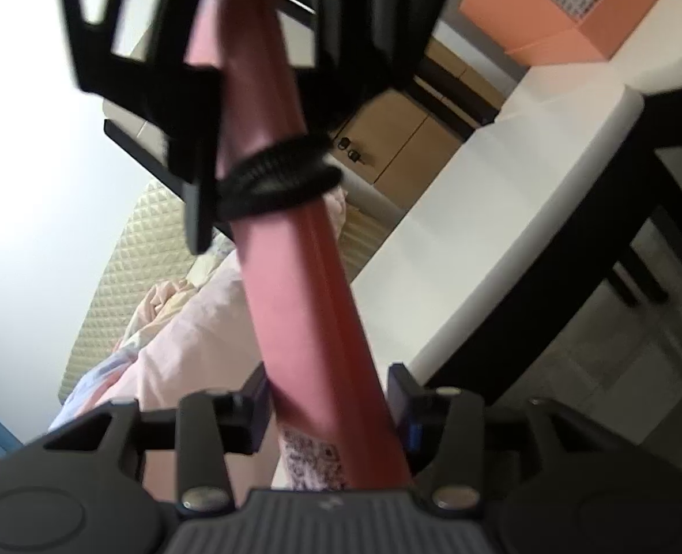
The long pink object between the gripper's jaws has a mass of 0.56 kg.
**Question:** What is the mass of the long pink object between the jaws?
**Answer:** 0.56 kg

**Question:** Need depth of the point at (291, 237) from the camera.
**Answer:** Approximately 11.4 centimetres

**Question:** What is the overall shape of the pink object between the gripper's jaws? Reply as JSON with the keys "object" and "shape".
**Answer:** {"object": "pink object between the jaws", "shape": "long and narrow"}

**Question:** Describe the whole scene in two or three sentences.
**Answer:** A black gripper is in the foreground, with a long pink object between its jaws and a black coiled band around that object. Behind it, the tilted view shows a white surface with a dark edge, light wooden cabinet doors and a pile of pale pink fabric. A quilted, cream-coloured surface stands by a pale wall on the left, and part of an orange box-like object shows at the top right.

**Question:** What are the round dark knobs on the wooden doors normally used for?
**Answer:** Pulling the doors open

